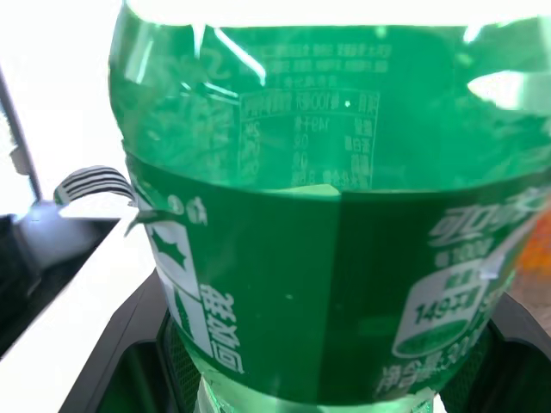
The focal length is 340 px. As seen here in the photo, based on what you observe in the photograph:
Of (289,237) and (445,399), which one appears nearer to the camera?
(289,237)

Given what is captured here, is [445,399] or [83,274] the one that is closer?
[445,399]

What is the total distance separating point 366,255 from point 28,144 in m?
1.104

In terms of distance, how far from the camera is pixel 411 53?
61 millimetres

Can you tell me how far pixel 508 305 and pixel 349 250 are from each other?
0.138 ft

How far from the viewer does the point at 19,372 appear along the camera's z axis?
22.8 cm

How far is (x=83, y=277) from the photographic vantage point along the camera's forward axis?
0.312 m

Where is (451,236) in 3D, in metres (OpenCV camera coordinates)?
(0.026, 0.004, 0.051)

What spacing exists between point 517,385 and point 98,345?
78 millimetres

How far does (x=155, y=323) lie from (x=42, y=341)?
0.254 m

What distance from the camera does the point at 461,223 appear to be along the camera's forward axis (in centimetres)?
5.0

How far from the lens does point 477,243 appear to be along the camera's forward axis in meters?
0.052

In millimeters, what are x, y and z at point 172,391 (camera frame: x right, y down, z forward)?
(-20, 35, 65)

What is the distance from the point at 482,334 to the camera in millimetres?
63

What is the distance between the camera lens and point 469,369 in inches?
2.64

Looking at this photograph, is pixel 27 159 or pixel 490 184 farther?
pixel 27 159

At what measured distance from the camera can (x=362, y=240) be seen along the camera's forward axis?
0.161 feet

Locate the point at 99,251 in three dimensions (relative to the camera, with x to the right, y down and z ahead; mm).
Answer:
(-179, 45, 346)

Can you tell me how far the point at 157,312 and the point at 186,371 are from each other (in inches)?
0.54

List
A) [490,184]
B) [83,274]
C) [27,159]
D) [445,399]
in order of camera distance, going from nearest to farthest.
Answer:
[490,184], [445,399], [83,274], [27,159]

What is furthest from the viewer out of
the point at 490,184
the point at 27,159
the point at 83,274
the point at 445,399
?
the point at 27,159

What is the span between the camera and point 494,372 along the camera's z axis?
63 mm
